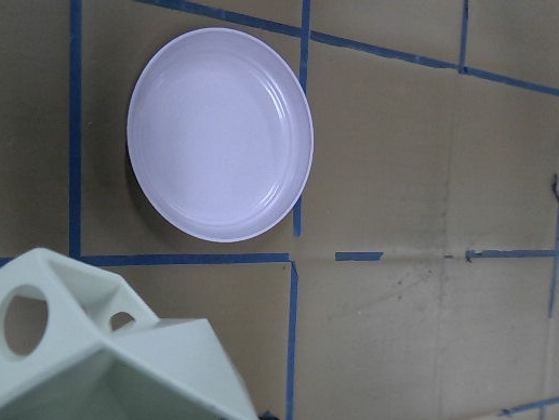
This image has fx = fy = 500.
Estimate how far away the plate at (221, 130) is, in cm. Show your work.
Actual span ≈ 19.9 cm
Opposite edges: (220, 28), (220, 240)
Span in the image = 240 - 28 = 212 px
Distance from the camera = focal length × actual span / span in the image = 500 × 19.9 / 212 = 46.9 cm
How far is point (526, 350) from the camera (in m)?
0.76
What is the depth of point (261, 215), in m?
0.52
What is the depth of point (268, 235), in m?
0.54
